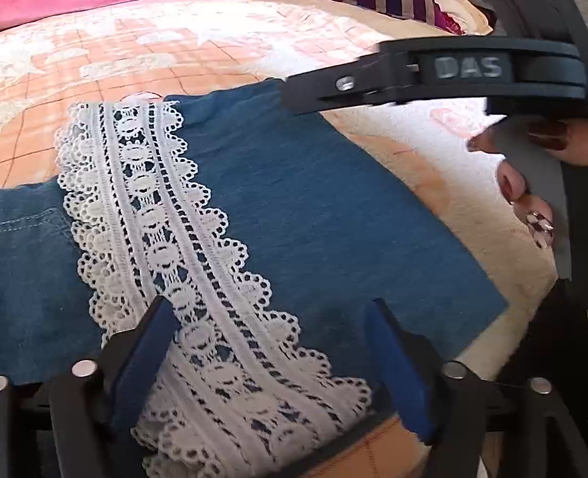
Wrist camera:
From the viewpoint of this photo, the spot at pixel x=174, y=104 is 18.4 centimeters away.
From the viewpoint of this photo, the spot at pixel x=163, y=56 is 30.4 centimeters away.
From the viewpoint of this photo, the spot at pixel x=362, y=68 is 10.4 centimeters away.
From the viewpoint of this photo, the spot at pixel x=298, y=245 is 15.6 centimeters away.
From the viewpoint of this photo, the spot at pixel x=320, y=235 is 16.3 centimeters away.
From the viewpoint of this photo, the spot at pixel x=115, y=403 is 6.2 centimeters away.
